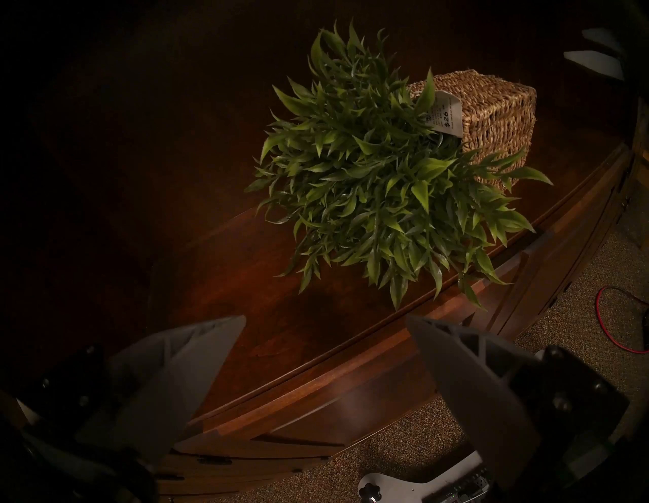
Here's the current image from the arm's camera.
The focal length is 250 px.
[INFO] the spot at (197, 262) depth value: 36 centimetres
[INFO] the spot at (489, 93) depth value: 21 centimetres
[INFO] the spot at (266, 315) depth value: 26 centimetres
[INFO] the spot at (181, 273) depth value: 35 centimetres
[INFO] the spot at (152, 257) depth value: 39 centimetres
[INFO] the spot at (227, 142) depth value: 33 centimetres
